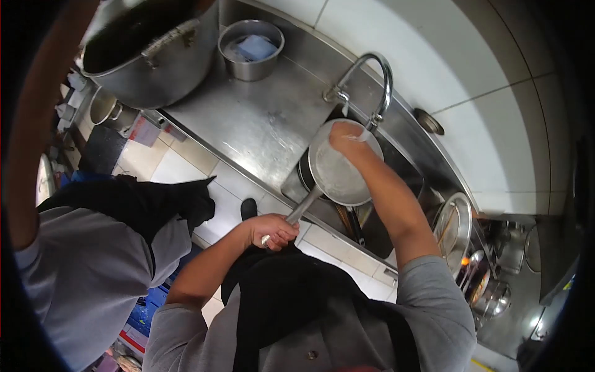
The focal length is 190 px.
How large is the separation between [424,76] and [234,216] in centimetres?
129.1

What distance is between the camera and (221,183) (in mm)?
1278

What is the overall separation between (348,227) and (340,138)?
47.1 cm

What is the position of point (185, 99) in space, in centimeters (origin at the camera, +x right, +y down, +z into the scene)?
(-32.9, -24.4, 44.6)

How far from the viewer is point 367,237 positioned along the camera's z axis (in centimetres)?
100.8

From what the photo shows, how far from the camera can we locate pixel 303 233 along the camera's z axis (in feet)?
4.500

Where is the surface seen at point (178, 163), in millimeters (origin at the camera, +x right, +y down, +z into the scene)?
(-831, -140, 1136)

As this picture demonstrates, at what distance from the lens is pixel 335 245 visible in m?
1.454

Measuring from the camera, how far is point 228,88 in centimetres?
48.7

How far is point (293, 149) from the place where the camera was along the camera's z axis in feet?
1.708

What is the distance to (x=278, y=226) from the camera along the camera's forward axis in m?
0.433

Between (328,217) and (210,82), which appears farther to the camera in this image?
(328,217)

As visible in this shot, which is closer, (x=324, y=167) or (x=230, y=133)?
(x=230, y=133)

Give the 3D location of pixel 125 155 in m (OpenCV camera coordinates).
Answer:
(-1.468, -0.236, 1.104)

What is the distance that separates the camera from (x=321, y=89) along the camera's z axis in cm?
54.9

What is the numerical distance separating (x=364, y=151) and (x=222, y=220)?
1.118m

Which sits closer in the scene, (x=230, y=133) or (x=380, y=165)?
(x=380, y=165)

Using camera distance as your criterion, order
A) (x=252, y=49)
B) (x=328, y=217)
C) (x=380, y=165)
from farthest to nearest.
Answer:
(x=328, y=217)
(x=252, y=49)
(x=380, y=165)

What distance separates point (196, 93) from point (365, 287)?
167.2cm

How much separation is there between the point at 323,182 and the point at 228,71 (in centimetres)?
47.4

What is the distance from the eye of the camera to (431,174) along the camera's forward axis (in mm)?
614

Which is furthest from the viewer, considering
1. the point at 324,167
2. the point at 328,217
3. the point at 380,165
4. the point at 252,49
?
the point at 328,217

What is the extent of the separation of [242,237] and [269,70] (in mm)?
480
